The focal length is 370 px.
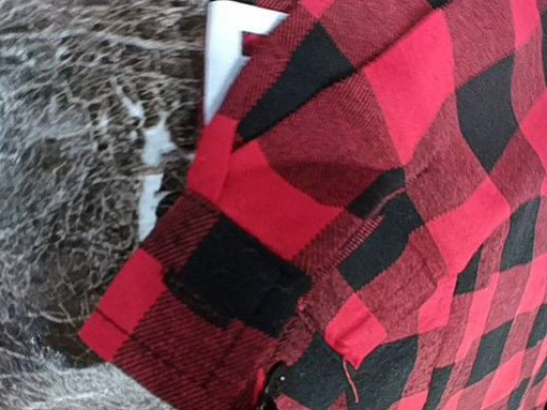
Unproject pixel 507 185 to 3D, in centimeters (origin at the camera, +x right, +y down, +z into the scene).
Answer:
(10.1, -0.9, 13.6)

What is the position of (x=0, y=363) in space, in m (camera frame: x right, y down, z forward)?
(-0.081, 0.048, 0.081)

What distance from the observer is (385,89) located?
0.321 ft

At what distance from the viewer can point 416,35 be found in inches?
3.83

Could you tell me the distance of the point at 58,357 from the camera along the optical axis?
0.293 ft

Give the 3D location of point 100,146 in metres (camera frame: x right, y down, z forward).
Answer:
(-0.043, -0.015, 0.084)

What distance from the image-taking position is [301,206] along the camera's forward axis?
9.3 cm

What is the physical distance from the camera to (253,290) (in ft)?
0.284

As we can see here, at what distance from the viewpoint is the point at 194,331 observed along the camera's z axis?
3.24 inches

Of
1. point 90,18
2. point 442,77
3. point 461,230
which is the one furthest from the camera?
point 461,230

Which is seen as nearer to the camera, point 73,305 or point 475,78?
point 73,305

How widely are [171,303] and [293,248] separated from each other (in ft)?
0.108

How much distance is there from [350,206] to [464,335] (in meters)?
0.118

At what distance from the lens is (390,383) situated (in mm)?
139

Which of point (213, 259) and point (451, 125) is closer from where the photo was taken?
point (213, 259)

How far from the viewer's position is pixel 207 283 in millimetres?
85

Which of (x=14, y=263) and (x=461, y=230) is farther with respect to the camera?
(x=461, y=230)

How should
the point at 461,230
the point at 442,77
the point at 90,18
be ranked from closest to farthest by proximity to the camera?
the point at 90,18
the point at 442,77
the point at 461,230

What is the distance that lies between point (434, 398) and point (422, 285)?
88mm

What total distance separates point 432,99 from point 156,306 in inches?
4.00

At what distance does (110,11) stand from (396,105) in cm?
8.2

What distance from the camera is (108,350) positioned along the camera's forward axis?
8.3 cm
